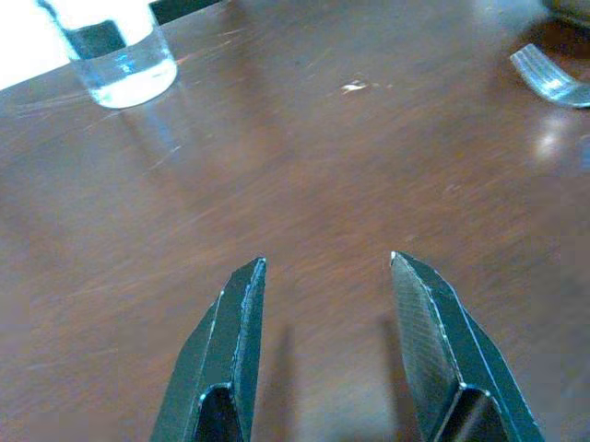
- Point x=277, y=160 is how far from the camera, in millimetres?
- 234 millimetres.
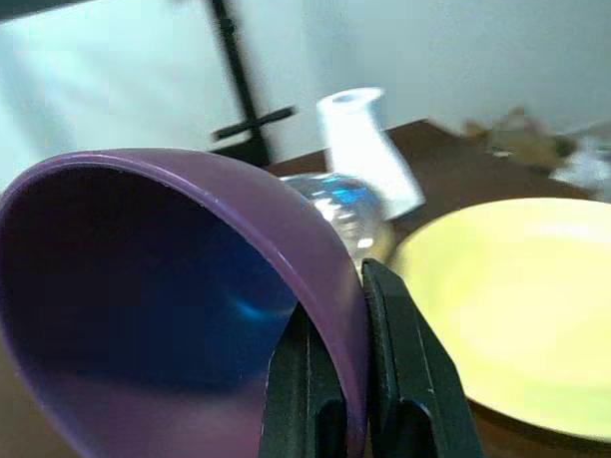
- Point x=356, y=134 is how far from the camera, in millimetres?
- 427 millimetres.
